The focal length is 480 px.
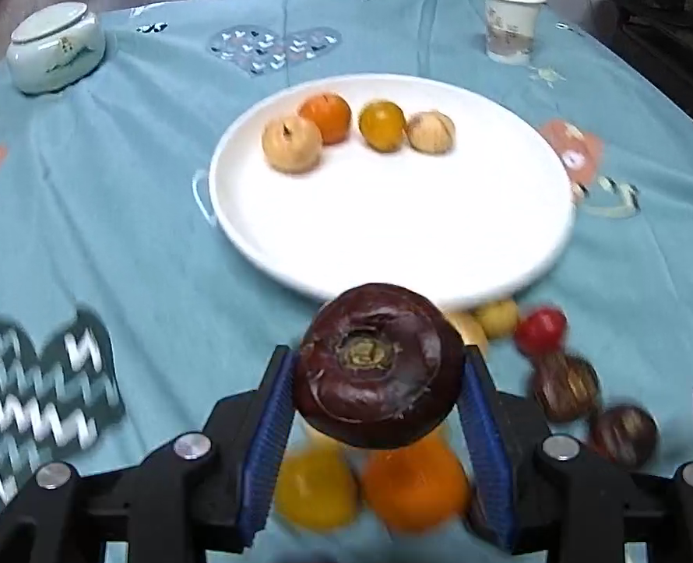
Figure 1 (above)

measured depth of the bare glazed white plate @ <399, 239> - 31.6 centimeters
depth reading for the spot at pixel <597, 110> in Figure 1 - 41.9 centimeters
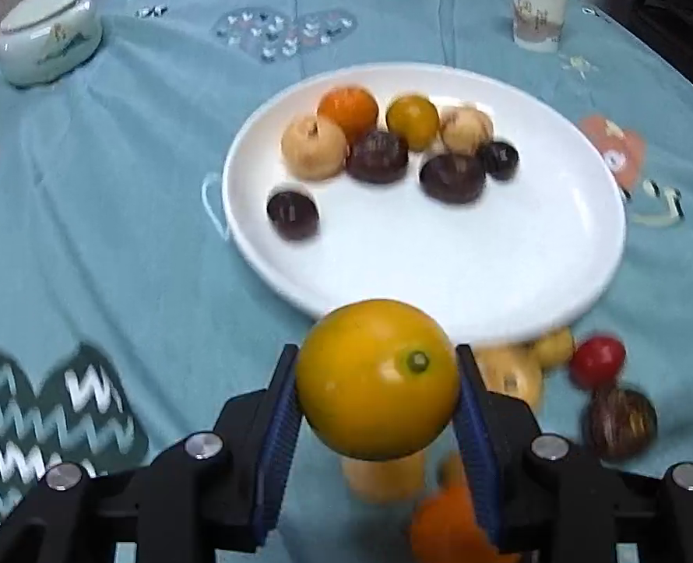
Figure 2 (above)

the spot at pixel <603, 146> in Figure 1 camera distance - 36.5 centimeters
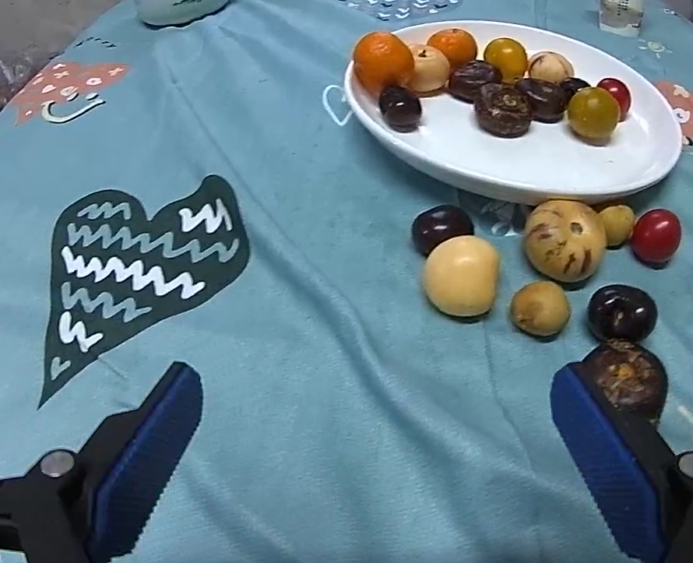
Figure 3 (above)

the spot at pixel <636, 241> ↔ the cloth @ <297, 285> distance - 19.0 centimeters
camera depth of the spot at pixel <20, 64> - 90.4 centimeters
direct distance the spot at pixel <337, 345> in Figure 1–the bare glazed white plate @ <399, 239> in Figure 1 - 21.0 centimeters
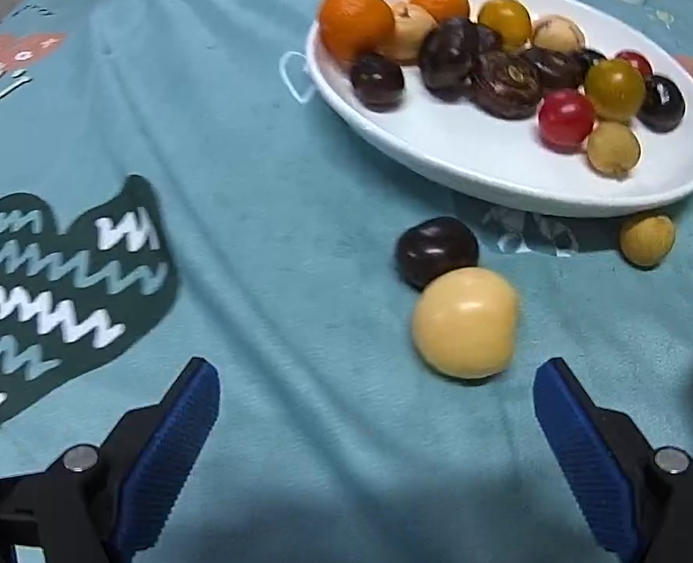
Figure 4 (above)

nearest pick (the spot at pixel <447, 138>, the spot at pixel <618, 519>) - The spot at pixel <618, 519>
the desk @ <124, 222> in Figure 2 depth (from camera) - 30.0 centimeters
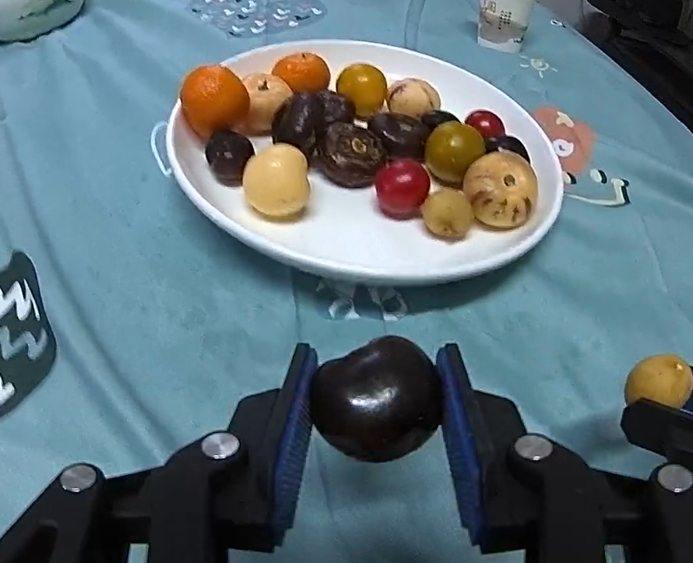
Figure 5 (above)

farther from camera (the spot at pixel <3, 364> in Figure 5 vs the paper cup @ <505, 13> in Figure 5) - The paper cup @ <505, 13> in Figure 5
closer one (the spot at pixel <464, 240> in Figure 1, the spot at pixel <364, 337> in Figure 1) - The spot at pixel <364, 337> in Figure 1
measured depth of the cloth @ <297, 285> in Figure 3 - 24.0 centimeters
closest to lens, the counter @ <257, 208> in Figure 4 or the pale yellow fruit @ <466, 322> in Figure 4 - The pale yellow fruit
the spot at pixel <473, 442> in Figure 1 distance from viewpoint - 9.9 centimeters
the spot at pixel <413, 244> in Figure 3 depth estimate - 25.9 centimeters
